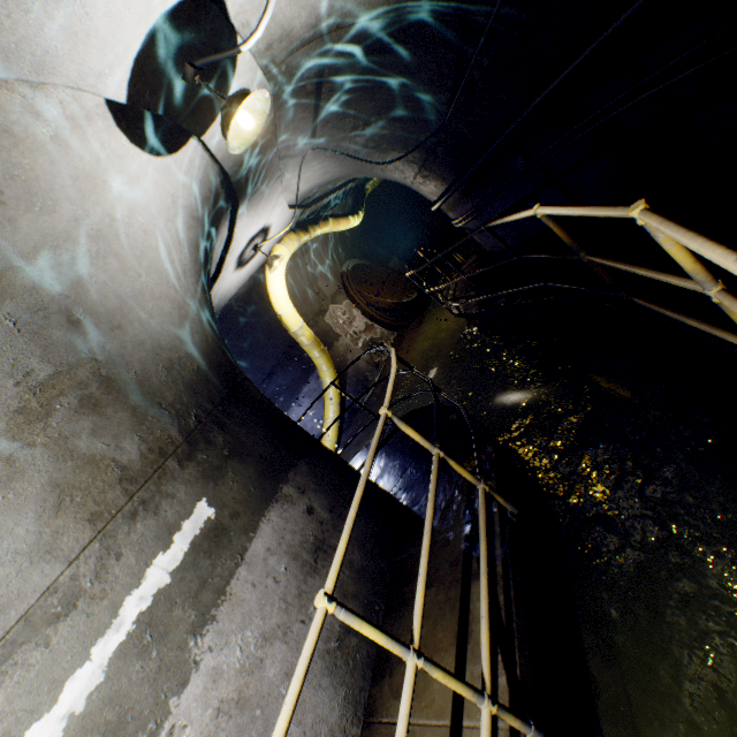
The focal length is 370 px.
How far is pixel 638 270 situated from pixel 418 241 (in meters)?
15.9

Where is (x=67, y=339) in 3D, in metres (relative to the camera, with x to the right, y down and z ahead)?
(-1.95, -0.19, 2.38)

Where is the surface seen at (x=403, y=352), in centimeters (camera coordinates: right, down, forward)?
(111, -49, 1160)

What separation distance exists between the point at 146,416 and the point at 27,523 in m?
0.92

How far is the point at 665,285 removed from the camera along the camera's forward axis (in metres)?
2.96

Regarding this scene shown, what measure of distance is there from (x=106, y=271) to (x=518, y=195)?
5187 mm

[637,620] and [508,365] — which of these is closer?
[637,620]

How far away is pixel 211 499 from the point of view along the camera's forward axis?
289 centimetres

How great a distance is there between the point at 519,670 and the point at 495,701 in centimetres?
33

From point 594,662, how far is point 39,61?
468 cm

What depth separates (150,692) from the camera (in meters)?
2.10

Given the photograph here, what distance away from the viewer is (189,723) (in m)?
2.12

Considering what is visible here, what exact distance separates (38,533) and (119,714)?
107 centimetres

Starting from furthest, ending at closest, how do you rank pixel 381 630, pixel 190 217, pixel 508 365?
pixel 508 365
pixel 190 217
pixel 381 630

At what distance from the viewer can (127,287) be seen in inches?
111

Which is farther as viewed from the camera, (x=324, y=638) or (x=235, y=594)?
(x=324, y=638)

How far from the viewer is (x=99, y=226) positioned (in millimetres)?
2539

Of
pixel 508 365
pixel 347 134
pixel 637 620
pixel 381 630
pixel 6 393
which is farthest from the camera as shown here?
pixel 508 365

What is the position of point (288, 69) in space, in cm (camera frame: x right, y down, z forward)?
(-81, -302, 372)

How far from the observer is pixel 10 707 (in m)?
1.77

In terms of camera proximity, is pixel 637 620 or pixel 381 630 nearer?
pixel 381 630

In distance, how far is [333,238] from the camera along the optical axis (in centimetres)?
1218

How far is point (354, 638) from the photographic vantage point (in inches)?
116
